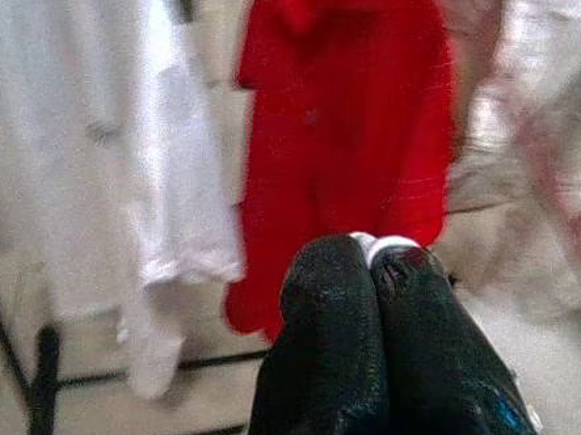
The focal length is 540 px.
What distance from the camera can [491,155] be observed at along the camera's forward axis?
532 millimetres

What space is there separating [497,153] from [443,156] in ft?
0.33

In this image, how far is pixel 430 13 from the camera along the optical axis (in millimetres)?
428

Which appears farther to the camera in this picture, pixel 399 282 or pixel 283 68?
pixel 283 68

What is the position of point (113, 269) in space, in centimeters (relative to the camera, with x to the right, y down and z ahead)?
(-21.0, 6.2, 64.6)

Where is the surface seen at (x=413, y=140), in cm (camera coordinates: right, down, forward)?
(10.9, -6.8, 46.8)

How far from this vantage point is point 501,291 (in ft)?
2.31

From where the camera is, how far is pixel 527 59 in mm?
498

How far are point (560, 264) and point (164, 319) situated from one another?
478 millimetres

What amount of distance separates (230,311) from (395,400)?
2.667 feet

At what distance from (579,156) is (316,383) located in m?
0.60

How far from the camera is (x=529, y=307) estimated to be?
70.7 cm

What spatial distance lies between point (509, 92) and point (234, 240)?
0.30 meters

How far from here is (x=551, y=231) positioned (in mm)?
616

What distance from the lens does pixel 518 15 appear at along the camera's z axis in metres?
0.49

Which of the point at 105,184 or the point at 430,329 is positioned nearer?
the point at 430,329

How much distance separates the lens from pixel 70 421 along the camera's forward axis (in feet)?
2.94

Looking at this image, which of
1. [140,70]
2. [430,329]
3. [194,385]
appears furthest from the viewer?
[194,385]

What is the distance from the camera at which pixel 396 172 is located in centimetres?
49.3

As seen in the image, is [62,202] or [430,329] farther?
[62,202]

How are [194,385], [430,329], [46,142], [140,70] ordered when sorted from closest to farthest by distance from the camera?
1. [430,329]
2. [140,70]
3. [46,142]
4. [194,385]

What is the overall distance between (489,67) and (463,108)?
4.6 centimetres

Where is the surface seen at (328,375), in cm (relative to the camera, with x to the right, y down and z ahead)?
(0.4, 1.8, 6.1)
